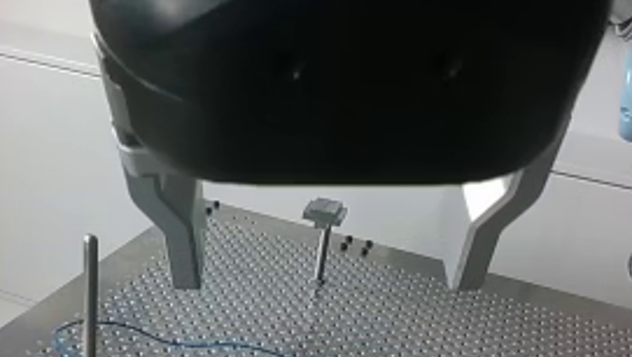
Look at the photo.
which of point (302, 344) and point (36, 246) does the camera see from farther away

point (36, 246)

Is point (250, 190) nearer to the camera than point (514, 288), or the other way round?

point (514, 288)

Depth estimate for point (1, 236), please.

approximately 1.87 metres

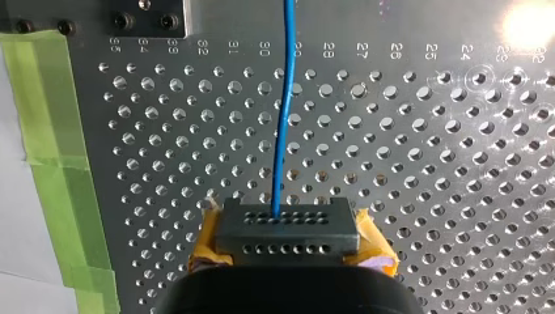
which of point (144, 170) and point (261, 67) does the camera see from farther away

point (144, 170)

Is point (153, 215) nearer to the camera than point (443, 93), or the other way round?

point (443, 93)

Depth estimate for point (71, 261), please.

approximately 0.34 metres

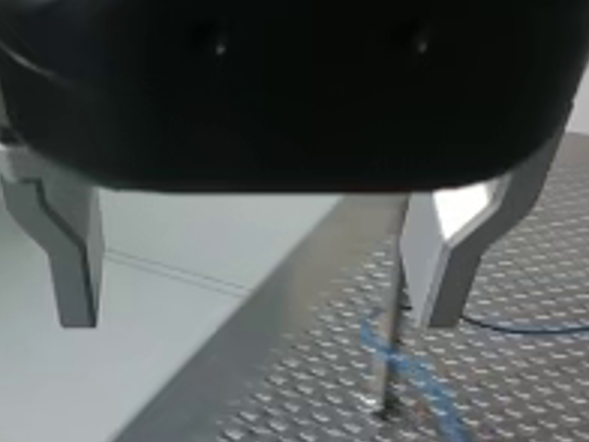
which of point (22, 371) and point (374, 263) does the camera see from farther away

point (22, 371)

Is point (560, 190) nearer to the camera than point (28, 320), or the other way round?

point (560, 190)

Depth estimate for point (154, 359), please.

approximately 1.68 metres

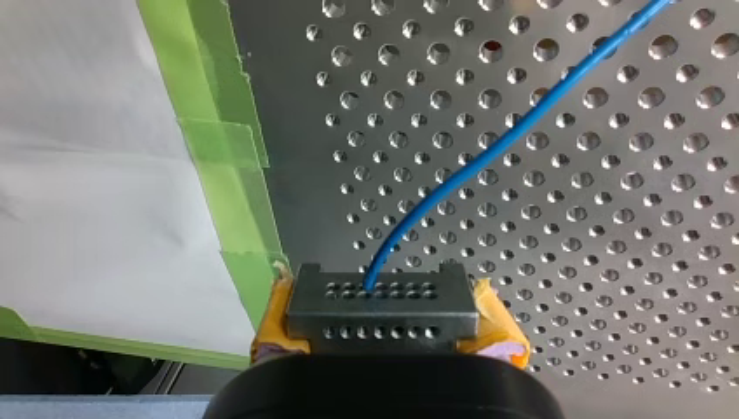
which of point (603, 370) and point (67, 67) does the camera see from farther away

point (603, 370)

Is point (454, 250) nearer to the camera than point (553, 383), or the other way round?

point (454, 250)

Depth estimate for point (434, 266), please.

approximately 0.29 metres

